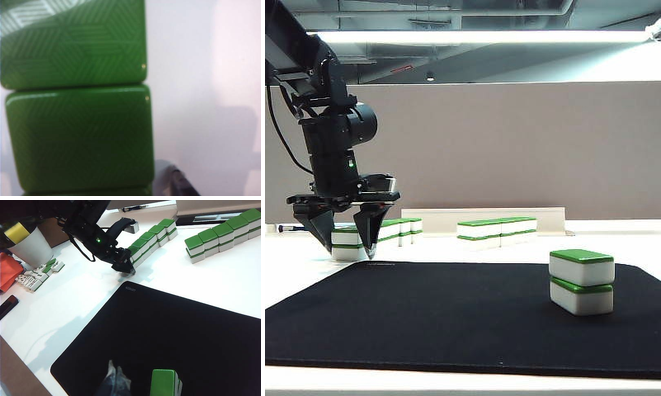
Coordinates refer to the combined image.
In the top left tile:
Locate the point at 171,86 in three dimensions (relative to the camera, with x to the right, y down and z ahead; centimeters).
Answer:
(2.0, -0.7, 9.9)

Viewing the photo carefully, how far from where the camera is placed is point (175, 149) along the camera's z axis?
105 mm

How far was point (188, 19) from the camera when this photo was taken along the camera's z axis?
0.308 ft

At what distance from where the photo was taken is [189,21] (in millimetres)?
94

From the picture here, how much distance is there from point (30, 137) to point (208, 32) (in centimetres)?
9.2

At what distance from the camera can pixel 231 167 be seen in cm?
10.8

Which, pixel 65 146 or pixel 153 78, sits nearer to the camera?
pixel 65 146

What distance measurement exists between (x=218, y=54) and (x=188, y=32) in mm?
19

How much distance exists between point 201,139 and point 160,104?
3.1cm

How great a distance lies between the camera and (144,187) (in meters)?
0.061

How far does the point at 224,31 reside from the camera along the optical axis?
9.5 cm

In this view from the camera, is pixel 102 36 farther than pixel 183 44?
No

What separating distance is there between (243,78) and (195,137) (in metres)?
0.041

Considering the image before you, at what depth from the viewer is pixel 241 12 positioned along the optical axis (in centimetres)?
9.4

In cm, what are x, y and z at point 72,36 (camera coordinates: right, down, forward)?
(-1.7, -1.7, 5.1)

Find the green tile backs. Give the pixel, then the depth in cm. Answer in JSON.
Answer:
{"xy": [78, 135], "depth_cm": 5.6}

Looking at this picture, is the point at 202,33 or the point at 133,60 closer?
the point at 133,60

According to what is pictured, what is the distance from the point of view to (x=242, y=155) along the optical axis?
0.107 meters
